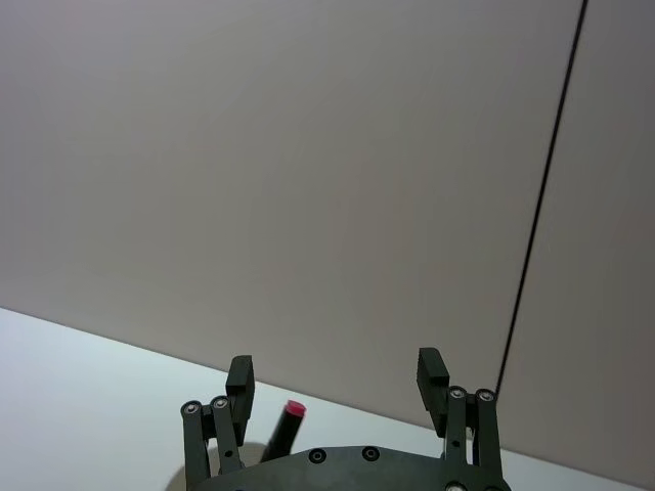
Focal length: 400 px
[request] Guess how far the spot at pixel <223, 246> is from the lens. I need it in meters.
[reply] roughly 0.495 m
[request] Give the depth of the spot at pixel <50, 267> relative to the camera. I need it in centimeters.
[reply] roughly 59.6 cm
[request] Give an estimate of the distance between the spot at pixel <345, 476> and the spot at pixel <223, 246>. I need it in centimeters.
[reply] roughly 42.3 cm
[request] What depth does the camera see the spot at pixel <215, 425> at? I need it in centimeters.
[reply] roughly 13.6 cm
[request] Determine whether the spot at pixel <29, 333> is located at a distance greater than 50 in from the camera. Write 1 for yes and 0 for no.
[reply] 0
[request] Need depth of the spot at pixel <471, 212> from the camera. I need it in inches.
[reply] roughly 15.5 in
